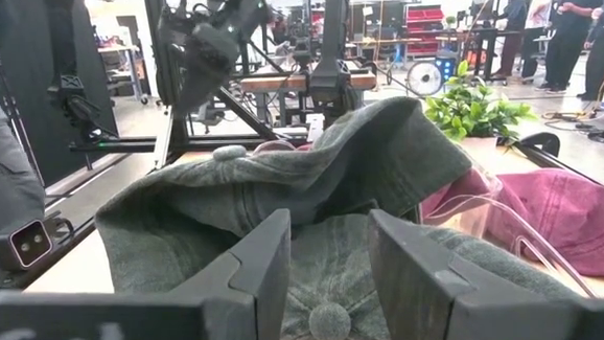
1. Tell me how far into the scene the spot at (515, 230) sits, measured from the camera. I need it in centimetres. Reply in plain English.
The camera sees the spot at (515, 230) at a depth of 38.7 cm.
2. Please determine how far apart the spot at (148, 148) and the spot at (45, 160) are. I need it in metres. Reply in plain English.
The estimated distance from the spot at (45, 160) to the spot at (148, 148) is 3.058 m.
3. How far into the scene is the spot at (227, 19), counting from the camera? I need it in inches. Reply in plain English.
The estimated depth of the spot at (227, 19) from the camera is 18.0 in.
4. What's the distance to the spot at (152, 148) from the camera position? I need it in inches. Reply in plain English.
In camera coordinates, the spot at (152, 148) has a depth of 33.0 in.
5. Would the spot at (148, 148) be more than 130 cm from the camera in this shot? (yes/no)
no
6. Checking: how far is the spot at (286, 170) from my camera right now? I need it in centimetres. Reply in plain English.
The estimated depth of the spot at (286, 170) from the camera is 15.7 cm.
